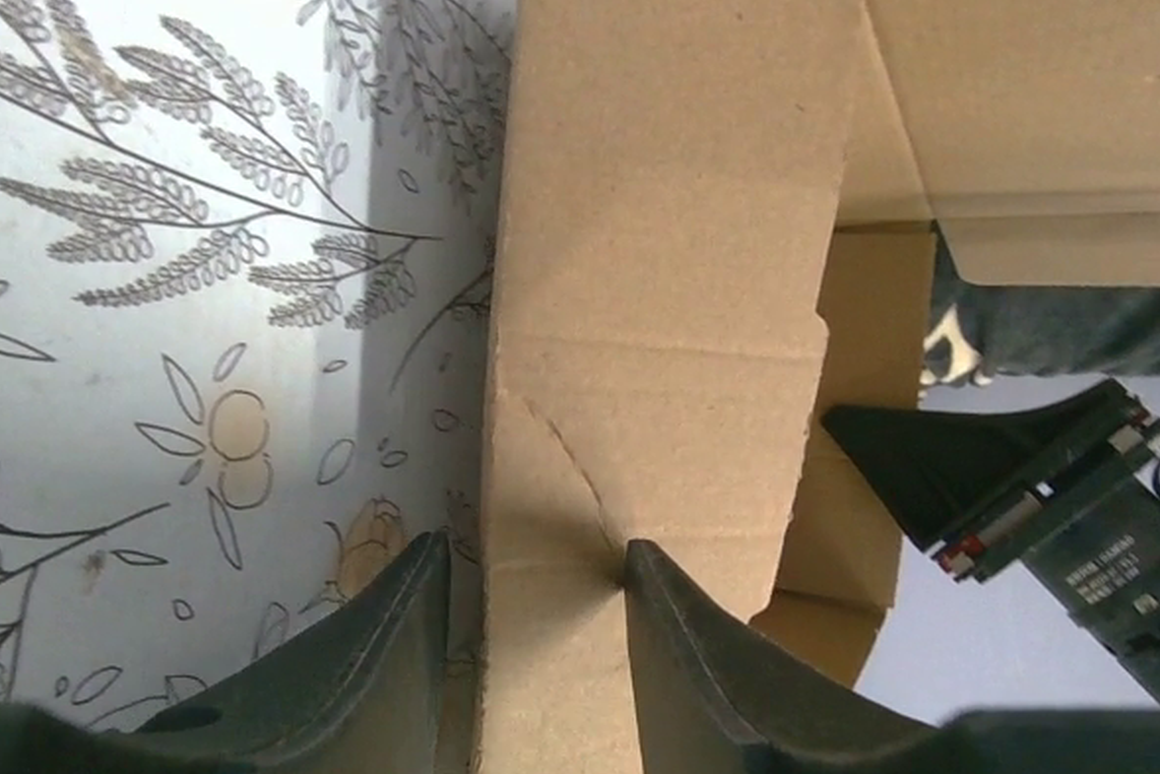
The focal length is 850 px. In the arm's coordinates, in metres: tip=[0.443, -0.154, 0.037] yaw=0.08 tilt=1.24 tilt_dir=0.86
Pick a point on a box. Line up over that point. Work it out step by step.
Box: at (1121, 121)
Going straight down, the gripper lands at: (541, 552)
Offset right in the image ≈ 0.203 m
Offset up in the image ≈ 0.104 m
Image right, in the arm's axes = (cos(yaw), sin(yaw)) = (cos(0.08), sin(0.08)) = (0.997, 0.080)
Image up, in the arm's axes = (-sin(yaw), cos(yaw)) = (-0.080, 0.997)
Move = offset right * image right + offset up * image up = 0.203 * (0.997, 0.080) + 0.104 * (-0.080, 0.997) = (0.194, 0.120) m
New position = tip + move = (0.443, -0.154) + (0.194, 0.120) = (0.637, -0.034) m
Distance to move = sqrt(0.194^2 + 0.120^2) = 0.228 m
Lined up before moving (within 0.02 m)? 0.228 >= 0.02, so no
